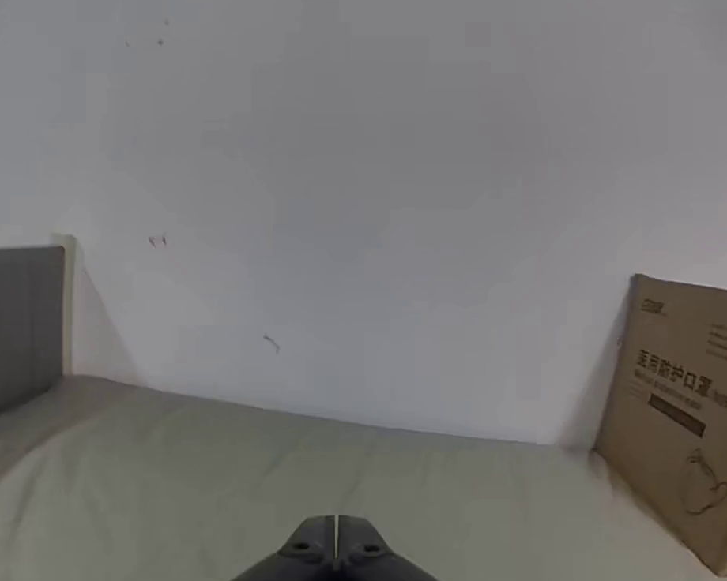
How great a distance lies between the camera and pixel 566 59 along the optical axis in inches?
40.73

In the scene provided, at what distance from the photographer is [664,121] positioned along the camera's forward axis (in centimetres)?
104.5

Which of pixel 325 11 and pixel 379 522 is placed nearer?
pixel 379 522

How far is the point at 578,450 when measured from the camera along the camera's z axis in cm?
109.8

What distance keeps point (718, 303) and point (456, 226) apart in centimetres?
63.0

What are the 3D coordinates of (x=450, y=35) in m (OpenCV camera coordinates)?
(0.228, -0.658, 1.031)

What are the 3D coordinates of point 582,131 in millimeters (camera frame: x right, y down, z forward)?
(575, -425, 1054)

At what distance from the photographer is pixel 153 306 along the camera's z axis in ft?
3.57

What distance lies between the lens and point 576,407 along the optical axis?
112.7 centimetres

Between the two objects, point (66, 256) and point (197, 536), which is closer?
point (197, 536)

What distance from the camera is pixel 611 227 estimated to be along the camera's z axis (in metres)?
1.08

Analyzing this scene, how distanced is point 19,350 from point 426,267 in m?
1.00

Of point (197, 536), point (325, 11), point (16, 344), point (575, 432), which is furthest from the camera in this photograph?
point (575, 432)

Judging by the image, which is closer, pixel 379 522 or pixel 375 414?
pixel 379 522

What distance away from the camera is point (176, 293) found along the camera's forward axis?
1.09 meters

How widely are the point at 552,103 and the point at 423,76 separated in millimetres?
341

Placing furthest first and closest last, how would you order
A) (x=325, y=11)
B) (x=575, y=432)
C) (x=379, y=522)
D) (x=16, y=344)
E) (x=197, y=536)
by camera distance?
(x=575, y=432) > (x=325, y=11) > (x=16, y=344) > (x=379, y=522) > (x=197, y=536)

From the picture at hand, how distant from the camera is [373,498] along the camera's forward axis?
0.73 metres

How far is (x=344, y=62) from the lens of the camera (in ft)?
3.40

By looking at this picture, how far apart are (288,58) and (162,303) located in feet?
2.33

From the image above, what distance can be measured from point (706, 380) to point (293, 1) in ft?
4.29

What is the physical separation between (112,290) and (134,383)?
0.859ft

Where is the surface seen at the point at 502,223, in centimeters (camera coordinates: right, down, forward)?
(34.6, -16.9, 108.0)
